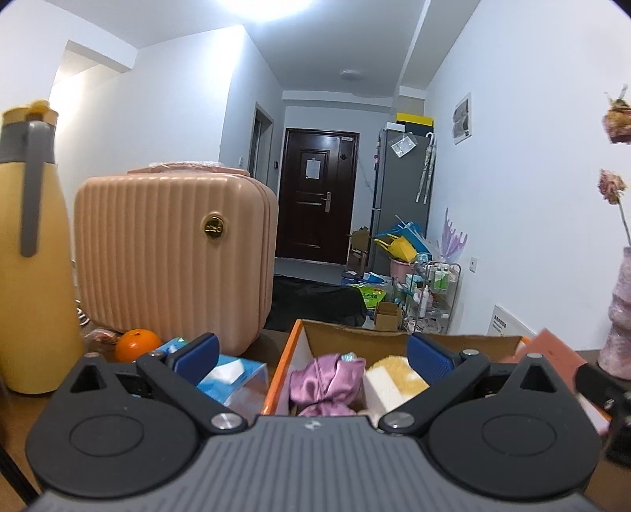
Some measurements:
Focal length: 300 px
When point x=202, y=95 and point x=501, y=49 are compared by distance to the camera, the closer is point x=501, y=49.
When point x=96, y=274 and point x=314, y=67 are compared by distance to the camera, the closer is point x=96, y=274.
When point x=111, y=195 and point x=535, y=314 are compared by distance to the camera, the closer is point x=111, y=195.
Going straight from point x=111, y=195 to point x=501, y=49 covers 191.5 centimetres.
